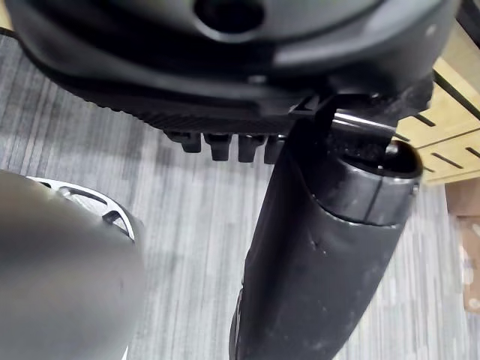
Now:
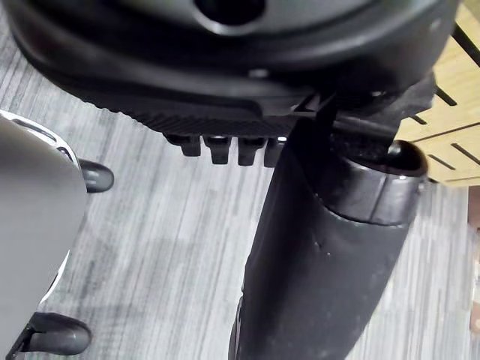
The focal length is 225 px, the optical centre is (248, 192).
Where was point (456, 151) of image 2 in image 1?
[435, 158]
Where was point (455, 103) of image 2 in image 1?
[434, 124]
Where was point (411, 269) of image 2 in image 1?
[408, 263]
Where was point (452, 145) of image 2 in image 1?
[432, 154]
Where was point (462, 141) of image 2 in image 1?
[440, 151]
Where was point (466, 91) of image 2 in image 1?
[442, 115]
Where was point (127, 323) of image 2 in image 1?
out of view
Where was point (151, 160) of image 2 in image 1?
[177, 203]
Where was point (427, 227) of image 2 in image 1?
[416, 222]
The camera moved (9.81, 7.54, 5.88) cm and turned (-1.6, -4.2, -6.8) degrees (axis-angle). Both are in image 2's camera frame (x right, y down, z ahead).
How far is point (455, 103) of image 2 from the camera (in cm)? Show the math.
Same point in image 1: (434, 124)
Lens distortion: small
Without the rotation = (434, 124) rotated by (1.6, 4.2, 6.8) degrees = (473, 137)
Disparity in y = 137 − 103 = 34 px
Pixels from centre = 137 − 192 = -55 px
Depth = (focal length × move down − pixels from centre × move ahead) ÷ disparity = (225 × 7.54 − (-55) × 5.88) ÷ 34 = (1696.5 − (-323.4)) ÷ 34 = 2019.9 ÷ 34 = 59.4 cm
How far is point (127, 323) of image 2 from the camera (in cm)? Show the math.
Same point in image 1: out of view, so can't triangulate
Estimated depth ≈ 56.3 cm
